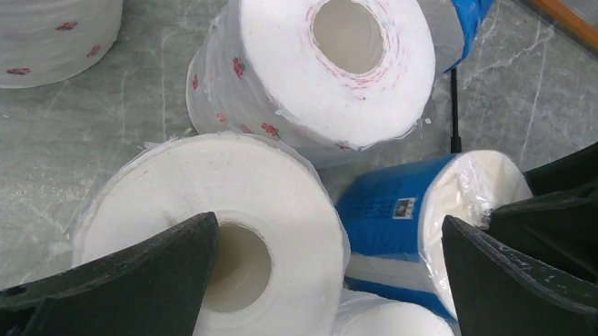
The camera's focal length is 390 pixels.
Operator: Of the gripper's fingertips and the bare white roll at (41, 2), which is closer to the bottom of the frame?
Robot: The gripper's fingertips
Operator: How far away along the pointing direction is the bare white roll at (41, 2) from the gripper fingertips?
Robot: 57 mm
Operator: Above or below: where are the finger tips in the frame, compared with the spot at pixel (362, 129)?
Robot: Below
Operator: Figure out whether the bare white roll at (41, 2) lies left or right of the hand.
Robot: Left
